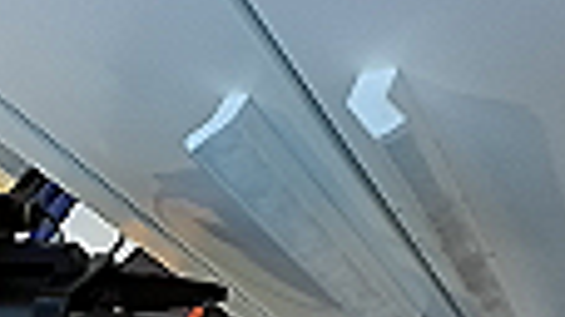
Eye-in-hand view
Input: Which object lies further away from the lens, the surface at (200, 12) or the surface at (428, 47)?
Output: The surface at (200, 12)
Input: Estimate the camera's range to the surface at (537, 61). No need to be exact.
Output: 114 millimeters
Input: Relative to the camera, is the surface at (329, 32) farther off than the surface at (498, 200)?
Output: No
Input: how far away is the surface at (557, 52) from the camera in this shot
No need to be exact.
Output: 110 millimeters
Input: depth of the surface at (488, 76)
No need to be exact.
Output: 125 millimeters
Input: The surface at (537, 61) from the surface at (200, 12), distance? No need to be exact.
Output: 107 millimeters
